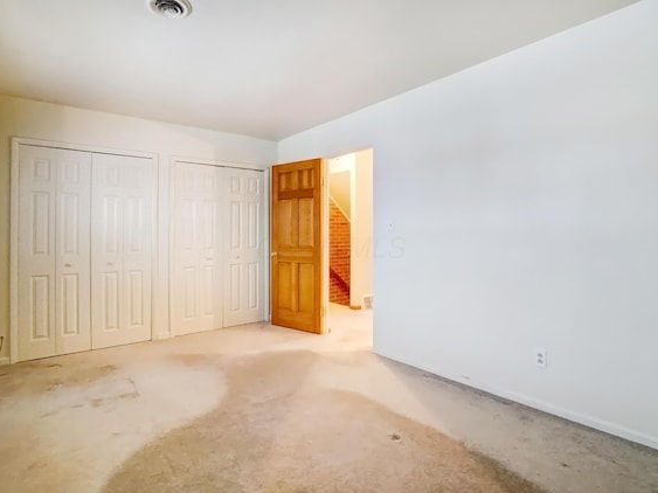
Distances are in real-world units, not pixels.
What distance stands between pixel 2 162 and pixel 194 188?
5.60ft

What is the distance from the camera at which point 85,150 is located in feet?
12.6

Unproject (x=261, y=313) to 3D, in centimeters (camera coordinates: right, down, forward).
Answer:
(-90, 89, 518)

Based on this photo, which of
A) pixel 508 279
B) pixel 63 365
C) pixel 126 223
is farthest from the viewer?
pixel 126 223

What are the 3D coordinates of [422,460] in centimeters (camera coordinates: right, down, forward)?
(47, 107, 195)

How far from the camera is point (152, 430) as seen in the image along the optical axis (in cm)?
229

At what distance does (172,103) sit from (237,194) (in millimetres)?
1459

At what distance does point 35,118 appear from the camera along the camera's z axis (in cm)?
361

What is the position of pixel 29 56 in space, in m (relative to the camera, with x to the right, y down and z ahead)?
(-2.08, -1.32, 2.71)

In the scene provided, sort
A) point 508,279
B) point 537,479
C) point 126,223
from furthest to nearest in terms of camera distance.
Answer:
point 126,223 > point 508,279 > point 537,479

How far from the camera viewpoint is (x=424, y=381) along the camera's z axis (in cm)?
305

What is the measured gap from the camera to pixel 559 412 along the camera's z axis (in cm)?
245

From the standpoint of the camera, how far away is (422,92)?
331cm

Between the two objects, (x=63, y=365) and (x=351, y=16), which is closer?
(x=351, y=16)

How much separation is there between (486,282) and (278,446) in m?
1.81

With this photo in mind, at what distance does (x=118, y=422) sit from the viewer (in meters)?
2.39

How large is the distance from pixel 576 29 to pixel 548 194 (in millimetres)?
992

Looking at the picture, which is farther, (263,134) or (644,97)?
(263,134)

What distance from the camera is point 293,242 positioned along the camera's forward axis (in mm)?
4697

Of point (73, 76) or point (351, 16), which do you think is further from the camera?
point (73, 76)

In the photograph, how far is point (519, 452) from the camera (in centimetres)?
203

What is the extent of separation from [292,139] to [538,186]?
3166mm

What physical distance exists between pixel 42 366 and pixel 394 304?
3167 mm
